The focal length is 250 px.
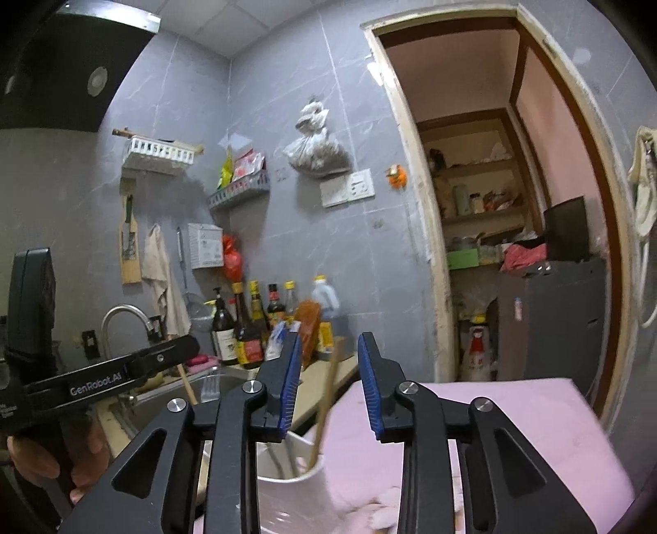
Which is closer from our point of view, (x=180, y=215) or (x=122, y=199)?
(x=122, y=199)

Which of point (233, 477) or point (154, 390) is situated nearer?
point (233, 477)

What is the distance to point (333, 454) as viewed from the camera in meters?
0.30

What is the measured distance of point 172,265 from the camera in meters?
0.76

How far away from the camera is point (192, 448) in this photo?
0.200ft

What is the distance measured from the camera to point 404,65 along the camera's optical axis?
4.500 feet

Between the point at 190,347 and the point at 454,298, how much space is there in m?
1.97

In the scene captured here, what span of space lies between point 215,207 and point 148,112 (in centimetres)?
51.5

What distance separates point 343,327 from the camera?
722 mm

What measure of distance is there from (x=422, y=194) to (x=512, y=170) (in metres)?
1.59

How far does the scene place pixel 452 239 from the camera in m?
1.74

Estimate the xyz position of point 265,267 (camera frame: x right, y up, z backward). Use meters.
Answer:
(-0.230, 0.026, -0.937)

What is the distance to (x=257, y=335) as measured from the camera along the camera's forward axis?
74.8 cm

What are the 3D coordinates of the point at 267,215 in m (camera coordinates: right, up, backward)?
(-0.217, 0.223, -0.913)

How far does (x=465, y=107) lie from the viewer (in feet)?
4.87

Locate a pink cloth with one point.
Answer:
(530,417)

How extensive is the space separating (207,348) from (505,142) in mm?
2359

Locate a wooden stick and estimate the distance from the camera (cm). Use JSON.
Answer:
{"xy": [327, 403], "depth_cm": 16.5}

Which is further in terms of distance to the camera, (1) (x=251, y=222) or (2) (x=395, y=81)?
(1) (x=251, y=222)
